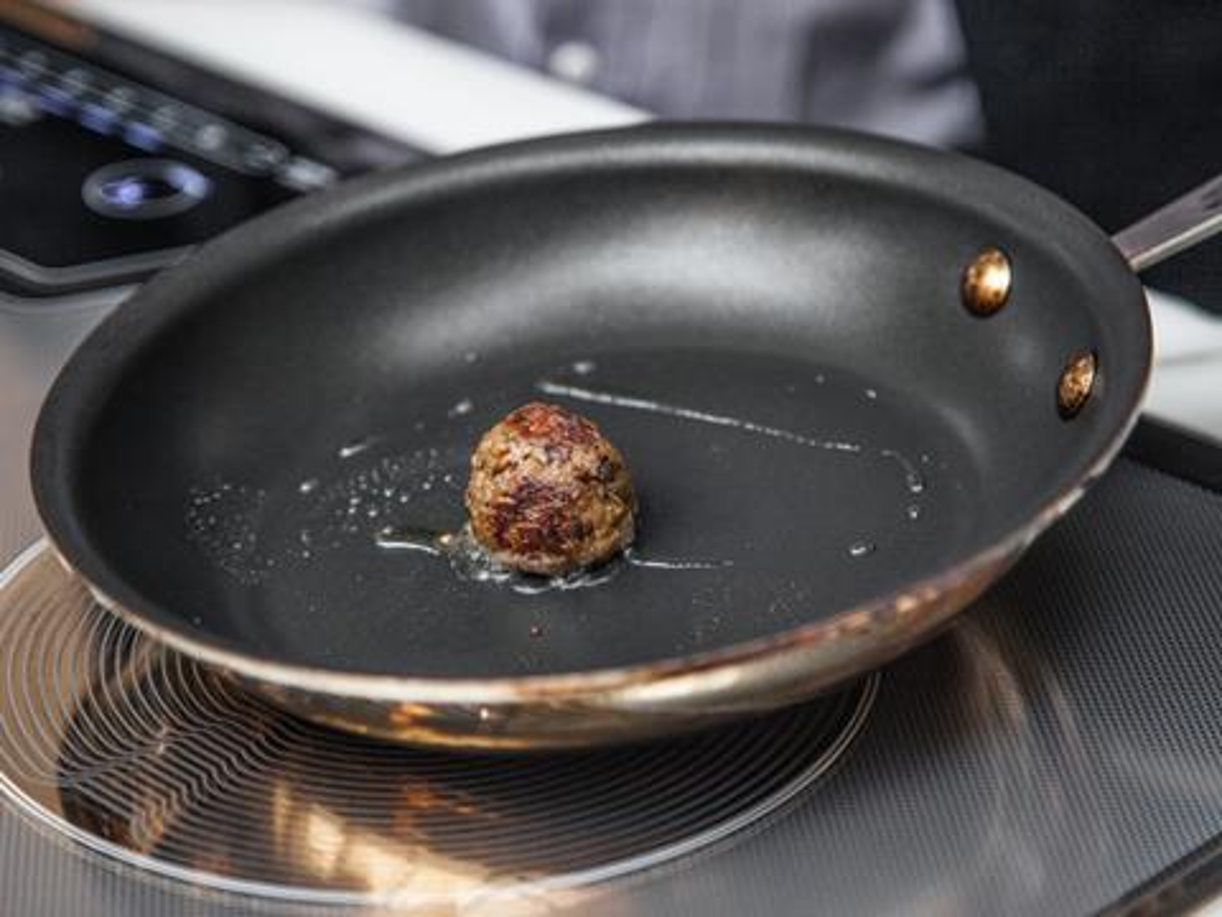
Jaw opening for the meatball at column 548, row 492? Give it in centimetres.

roughly 3.7 centimetres

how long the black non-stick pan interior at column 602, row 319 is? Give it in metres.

roughly 0.280 metres

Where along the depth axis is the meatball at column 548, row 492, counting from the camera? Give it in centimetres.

roughly 64.0 centimetres

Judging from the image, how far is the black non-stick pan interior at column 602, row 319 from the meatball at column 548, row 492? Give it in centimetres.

roughly 12.5 centimetres

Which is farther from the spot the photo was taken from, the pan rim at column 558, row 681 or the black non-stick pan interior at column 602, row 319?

the black non-stick pan interior

